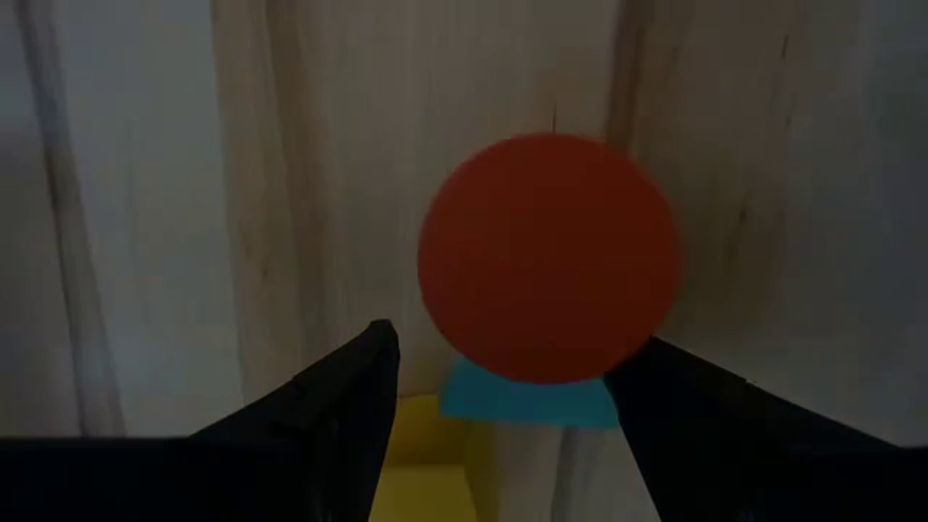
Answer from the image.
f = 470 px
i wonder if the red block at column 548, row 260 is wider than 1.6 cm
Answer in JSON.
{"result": true}
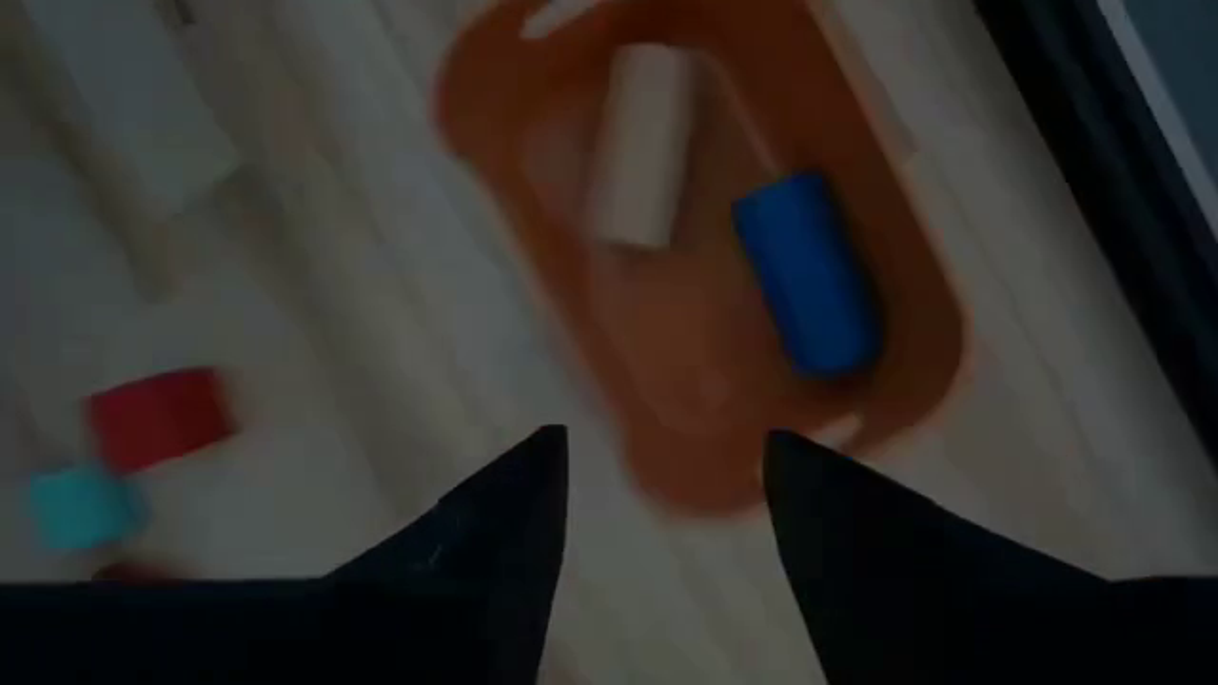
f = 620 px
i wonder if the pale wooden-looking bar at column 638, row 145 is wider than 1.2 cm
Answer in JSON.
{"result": true}
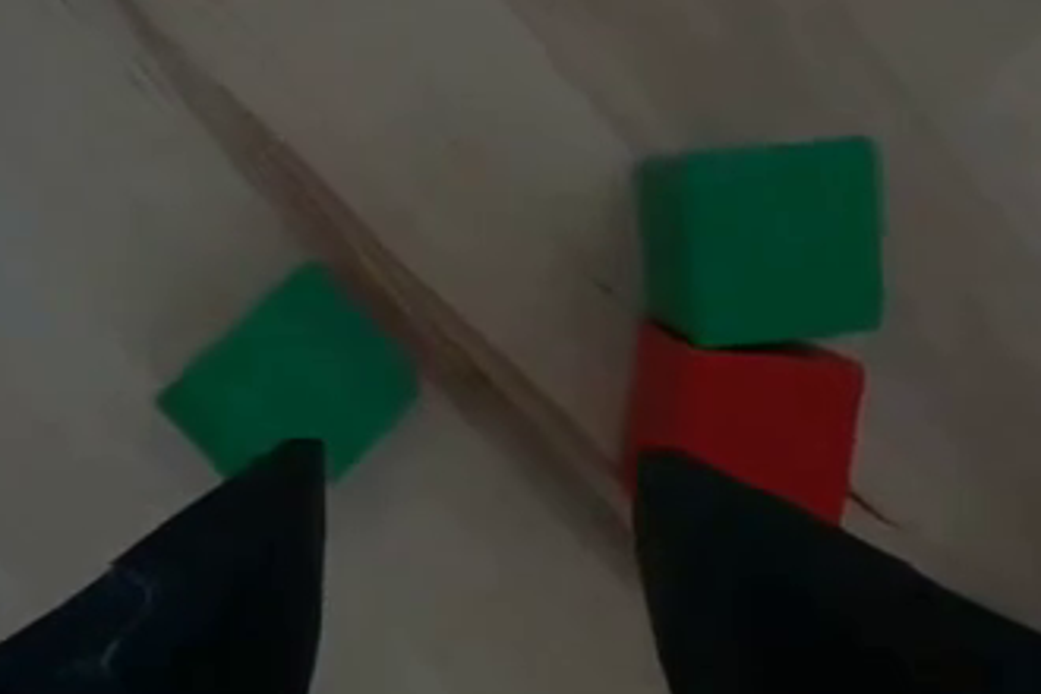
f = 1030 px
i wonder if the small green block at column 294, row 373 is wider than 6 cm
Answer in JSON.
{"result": false}
